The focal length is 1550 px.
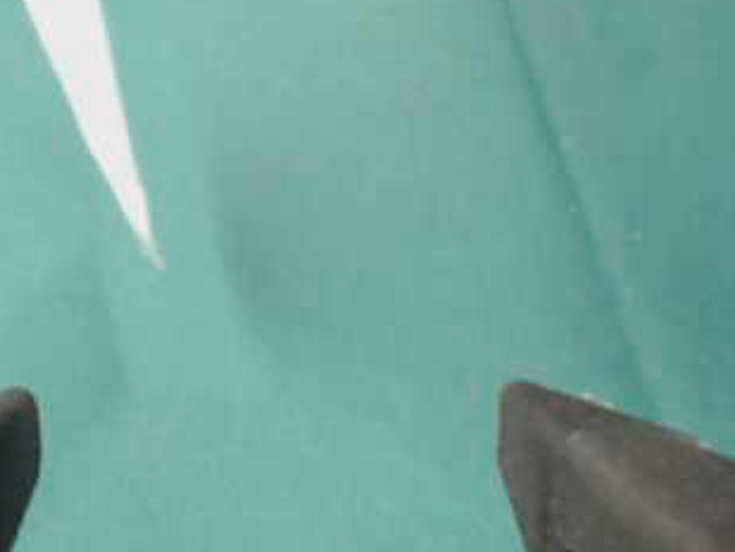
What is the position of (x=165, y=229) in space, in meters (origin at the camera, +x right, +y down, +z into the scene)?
(-0.052, -0.012, 0.396)

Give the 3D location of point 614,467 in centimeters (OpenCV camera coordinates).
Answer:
(1.9, 1.5, 12.1)

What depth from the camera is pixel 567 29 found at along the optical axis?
44.3 centimetres

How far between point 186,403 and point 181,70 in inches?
4.48

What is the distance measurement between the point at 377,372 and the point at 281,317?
2.9 cm

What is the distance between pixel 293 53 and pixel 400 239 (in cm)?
7.5

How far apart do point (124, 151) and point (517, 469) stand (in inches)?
11.26

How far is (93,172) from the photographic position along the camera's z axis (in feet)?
1.340

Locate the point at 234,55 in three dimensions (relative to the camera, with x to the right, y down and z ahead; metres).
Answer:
(-0.038, -0.062, 0.438)

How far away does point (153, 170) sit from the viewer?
0.409 meters

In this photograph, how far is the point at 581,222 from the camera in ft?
1.300

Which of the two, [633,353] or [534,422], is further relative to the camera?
[633,353]

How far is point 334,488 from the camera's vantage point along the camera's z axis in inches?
13.61

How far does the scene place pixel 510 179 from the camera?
406 millimetres

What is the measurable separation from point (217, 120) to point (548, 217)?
9.4 cm

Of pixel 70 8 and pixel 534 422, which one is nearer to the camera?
pixel 534 422

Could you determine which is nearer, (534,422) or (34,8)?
(534,422)

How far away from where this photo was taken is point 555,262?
1.272 ft

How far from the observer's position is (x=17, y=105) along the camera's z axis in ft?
1.393

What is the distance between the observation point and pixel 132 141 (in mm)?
415

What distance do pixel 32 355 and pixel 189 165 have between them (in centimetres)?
7.2
